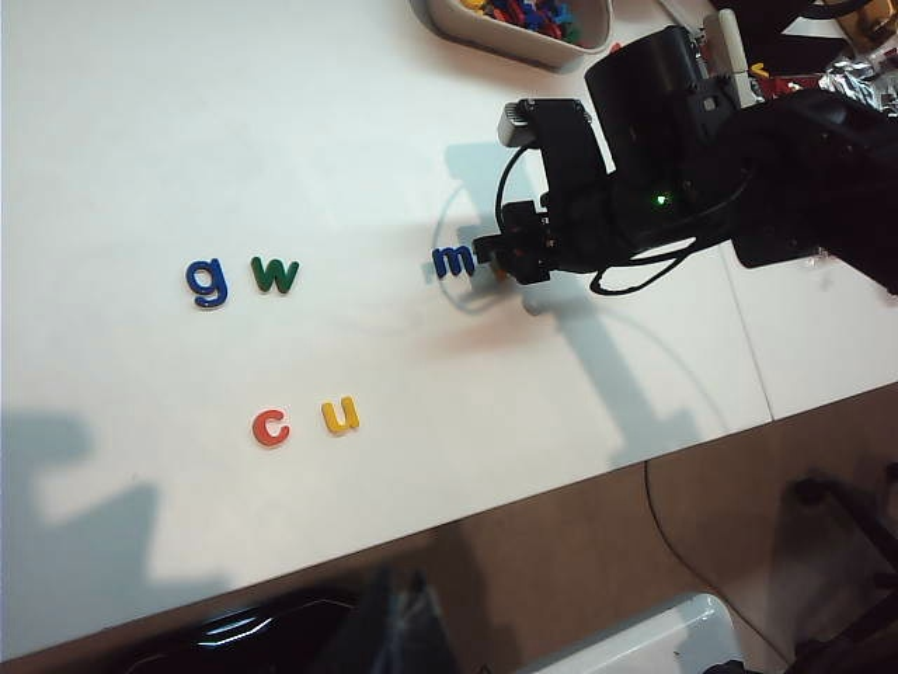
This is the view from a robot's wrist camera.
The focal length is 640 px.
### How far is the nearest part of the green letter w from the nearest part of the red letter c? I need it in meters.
roughly 0.08 meters

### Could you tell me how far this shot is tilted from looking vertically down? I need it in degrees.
roughly 28°

